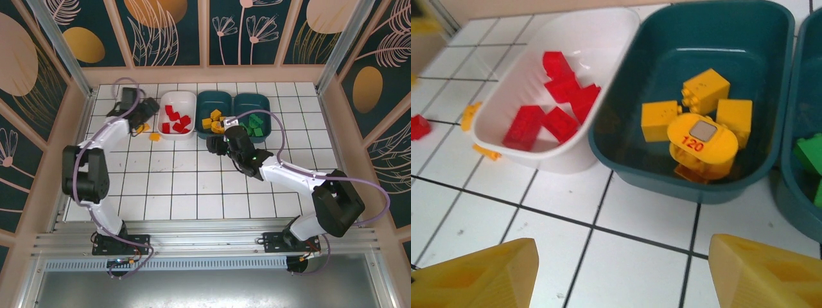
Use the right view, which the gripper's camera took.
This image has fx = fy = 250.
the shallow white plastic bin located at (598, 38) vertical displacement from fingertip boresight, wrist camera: 6.1 centimetres up
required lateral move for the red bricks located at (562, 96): Left
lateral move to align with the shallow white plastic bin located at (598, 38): 3.1 centimetres to the left
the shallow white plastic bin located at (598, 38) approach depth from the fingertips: 36.2 centimetres
